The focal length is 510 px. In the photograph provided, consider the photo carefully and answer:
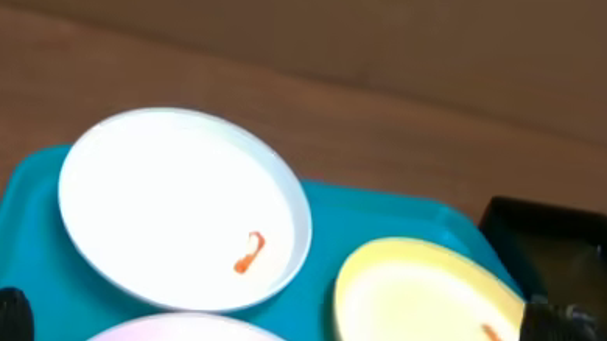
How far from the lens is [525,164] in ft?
2.317

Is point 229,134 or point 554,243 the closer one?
point 229,134

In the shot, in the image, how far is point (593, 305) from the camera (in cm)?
49.5

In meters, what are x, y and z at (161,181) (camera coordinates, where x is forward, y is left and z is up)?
(0.397, 0.114, -0.008)

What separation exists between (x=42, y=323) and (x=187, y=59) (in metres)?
0.374

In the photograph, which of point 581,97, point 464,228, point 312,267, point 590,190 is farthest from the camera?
point 581,97

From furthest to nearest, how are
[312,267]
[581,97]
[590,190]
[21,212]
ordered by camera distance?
1. [581,97]
2. [590,190]
3. [312,267]
4. [21,212]

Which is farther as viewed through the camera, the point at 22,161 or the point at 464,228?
the point at 464,228

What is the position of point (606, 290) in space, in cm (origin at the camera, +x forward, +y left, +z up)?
(52.4, -30.0, -11.8)

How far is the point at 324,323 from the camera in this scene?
0.364 m

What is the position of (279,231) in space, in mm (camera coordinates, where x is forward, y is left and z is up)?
(400, 20, -47)

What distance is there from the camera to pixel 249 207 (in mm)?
411

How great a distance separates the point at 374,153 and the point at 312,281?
22.9cm

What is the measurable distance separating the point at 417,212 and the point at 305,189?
12.0 cm

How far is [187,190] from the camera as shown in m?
0.403

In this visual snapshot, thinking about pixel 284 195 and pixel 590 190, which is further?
pixel 590 190

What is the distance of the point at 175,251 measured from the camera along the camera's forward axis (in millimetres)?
356

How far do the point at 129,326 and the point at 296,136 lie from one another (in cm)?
30.8

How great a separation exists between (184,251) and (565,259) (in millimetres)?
401

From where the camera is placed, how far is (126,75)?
1.696 feet

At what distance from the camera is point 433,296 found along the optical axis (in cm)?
42.6

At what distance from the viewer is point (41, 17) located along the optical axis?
54.2 centimetres

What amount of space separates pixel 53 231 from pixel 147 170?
0.284 feet
